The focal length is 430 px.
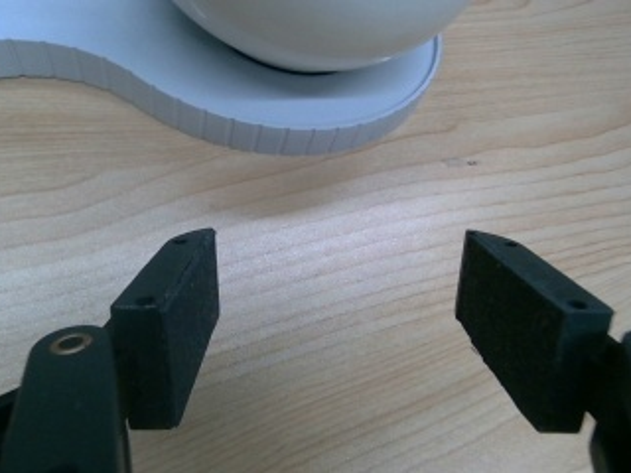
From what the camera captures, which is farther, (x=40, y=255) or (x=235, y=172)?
(x=235, y=172)

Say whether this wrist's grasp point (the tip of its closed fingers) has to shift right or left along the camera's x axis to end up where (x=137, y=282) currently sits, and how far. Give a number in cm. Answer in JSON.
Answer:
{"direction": "left", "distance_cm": 3.7}

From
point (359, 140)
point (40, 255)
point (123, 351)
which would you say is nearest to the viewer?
point (123, 351)

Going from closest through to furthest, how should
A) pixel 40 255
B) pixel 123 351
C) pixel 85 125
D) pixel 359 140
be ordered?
pixel 123 351, pixel 40 255, pixel 85 125, pixel 359 140

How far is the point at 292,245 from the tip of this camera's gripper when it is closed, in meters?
0.039

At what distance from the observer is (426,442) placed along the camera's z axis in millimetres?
131

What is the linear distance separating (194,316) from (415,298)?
91mm

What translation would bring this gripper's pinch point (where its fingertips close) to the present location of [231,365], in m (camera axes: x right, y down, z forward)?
(-0.030, 0.031, 0.012)

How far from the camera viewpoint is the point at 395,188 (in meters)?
0.175

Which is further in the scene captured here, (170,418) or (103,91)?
(103,91)

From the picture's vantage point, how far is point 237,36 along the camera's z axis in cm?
13.4

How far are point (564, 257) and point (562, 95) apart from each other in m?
0.107

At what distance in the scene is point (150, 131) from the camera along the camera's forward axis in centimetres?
15.6

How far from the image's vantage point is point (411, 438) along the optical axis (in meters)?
0.131

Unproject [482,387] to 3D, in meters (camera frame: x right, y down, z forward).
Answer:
(0.056, 0.051, 0.145)

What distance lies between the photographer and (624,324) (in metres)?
0.174

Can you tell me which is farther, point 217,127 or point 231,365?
point 217,127

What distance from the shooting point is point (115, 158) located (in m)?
0.147

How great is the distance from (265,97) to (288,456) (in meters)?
0.122

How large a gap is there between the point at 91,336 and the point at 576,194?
0.211m

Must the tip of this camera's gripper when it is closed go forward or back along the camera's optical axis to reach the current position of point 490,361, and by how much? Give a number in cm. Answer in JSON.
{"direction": "back", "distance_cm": 2.2}

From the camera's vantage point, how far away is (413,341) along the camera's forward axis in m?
0.145

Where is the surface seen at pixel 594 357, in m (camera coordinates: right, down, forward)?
(0.045, 0.020, 0.071)

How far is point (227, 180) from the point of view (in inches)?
6.11

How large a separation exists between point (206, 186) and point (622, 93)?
0.249 m

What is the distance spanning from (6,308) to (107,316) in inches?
1.06

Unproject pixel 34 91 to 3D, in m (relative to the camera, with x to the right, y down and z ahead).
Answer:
(-0.102, -0.053, 0.150)
